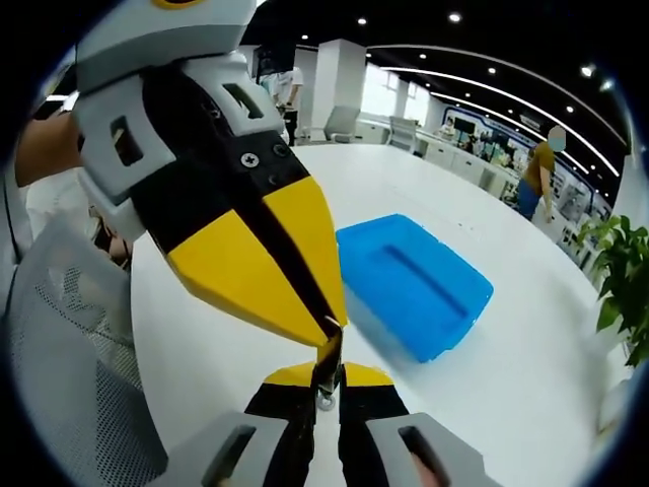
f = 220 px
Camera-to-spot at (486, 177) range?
1.713 m.
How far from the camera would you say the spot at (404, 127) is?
2.106 m.
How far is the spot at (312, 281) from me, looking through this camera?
0.063 m.
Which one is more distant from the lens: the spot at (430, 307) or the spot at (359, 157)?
The spot at (359, 157).
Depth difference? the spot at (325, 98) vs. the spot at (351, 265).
2.766 m.
